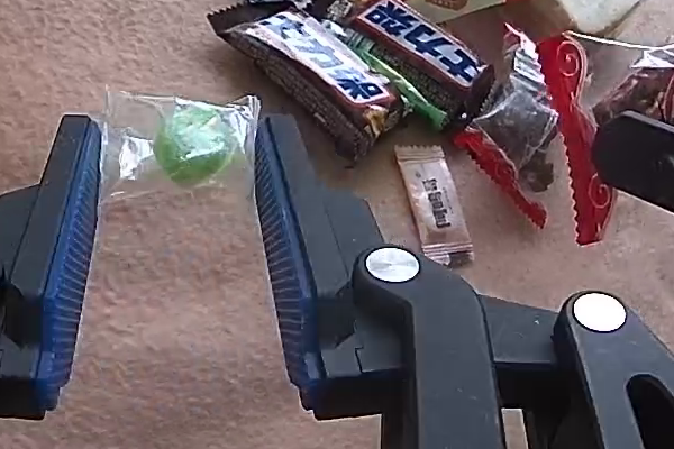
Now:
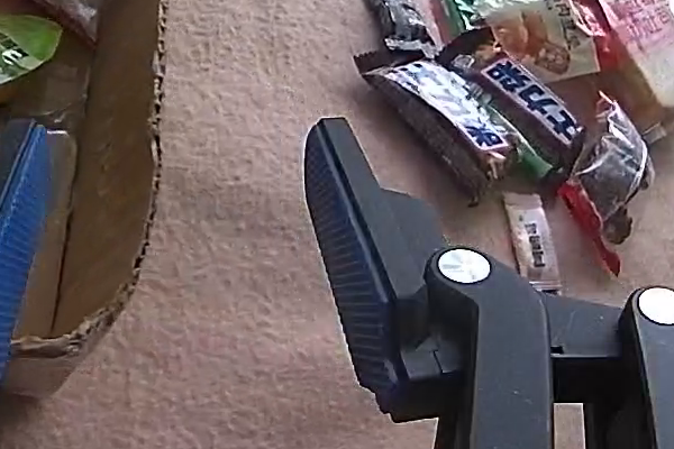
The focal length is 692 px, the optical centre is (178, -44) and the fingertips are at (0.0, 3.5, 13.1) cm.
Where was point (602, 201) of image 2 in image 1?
[513, 147]
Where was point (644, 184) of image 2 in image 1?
[563, 123]
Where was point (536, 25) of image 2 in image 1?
out of view
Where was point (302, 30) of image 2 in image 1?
out of view
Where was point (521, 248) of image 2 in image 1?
[419, 208]
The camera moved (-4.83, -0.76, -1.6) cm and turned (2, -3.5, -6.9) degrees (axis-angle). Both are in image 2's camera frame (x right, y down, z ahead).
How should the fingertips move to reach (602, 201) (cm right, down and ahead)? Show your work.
Same point in image 1: (513, 147)
Lens distortion: too large to triangulate
Estimated depth: about 23.8 cm
Right of the camera: about 17.8 cm
Down from the camera: about 10.3 cm
Offset = (right, down, depth) - fingertips = (17.8, 10.3, 23.8) - (0.0, 3.5, 13.1) = (17.8, 6.8, 10.7) cm
Between the fingers? no
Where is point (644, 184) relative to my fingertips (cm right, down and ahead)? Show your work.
Same point in image 1: (563, 123)
Lens distortion: too large to triangulate
Estimated depth: about 24.9 cm
Right of the camera: about 21.1 cm
Down from the camera: about 10.4 cm
Offset = (right, down, depth) - fingertips = (21.1, 10.4, 24.9) - (0.0, 3.5, 13.1) = (21.1, 6.9, 11.8) cm
Between the fingers? no
